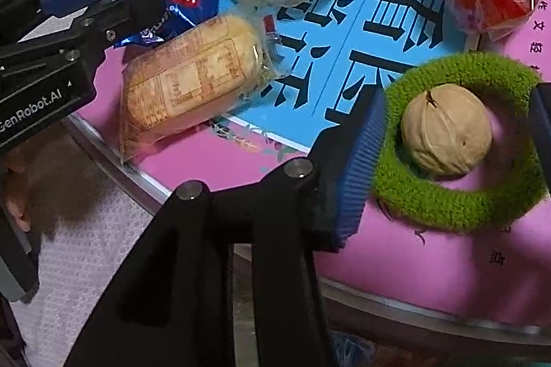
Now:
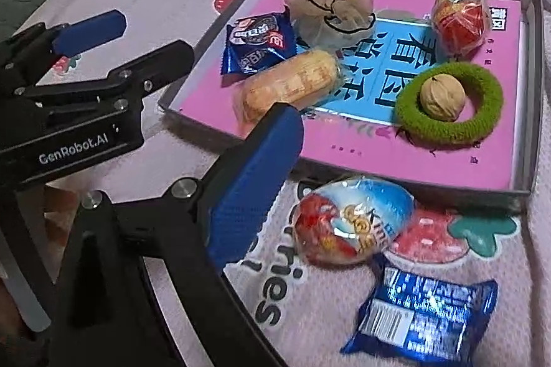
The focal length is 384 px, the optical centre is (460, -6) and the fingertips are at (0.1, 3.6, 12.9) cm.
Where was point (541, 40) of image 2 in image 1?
out of view
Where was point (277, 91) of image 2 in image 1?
[164, 93]
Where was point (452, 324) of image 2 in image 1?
out of view
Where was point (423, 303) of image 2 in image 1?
out of view
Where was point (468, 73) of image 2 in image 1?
[498, 79]
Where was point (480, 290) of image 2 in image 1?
out of view
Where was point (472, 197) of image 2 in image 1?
[482, 345]
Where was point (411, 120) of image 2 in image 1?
[383, 170]
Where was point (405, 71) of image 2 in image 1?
[385, 55]
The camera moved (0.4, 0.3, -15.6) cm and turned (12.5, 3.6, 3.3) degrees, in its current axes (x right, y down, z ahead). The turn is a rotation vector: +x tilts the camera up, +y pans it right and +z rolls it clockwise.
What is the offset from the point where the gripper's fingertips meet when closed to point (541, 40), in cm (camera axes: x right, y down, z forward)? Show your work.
In image 1: out of view, so can't triangulate
Estimated depth: about 30.8 cm
Right of the camera: about 6.6 cm
Down from the camera: about 3.8 cm
Offset = (right, down, depth) - fingertips = (6.6, 3.8, 30.8) - (0.1, 3.6, 12.9) = (6.5, 0.2, 17.9) cm
Would the fingertips close on that exact spot? no
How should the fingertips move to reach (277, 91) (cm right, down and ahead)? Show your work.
In image 1: (164, 93)
Lens distortion: too large to triangulate
Estimated depth: about 26.3 cm
Right of the camera: about -14.0 cm
Down from the camera: about 7.4 cm
Offset = (right, down, depth) - fingertips = (-14.0, 7.4, 26.3) - (0.1, 3.6, 12.9) = (-14.1, 3.8, 13.4) cm
Would the fingertips close on that exact spot? no
